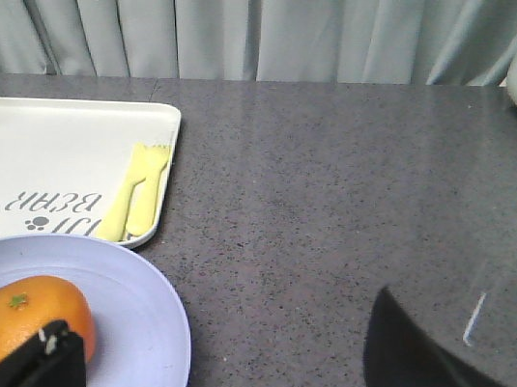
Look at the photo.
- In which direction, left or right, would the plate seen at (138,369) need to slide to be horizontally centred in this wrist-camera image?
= right
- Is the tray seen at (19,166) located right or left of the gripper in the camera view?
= left
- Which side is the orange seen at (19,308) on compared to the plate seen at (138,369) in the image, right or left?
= left
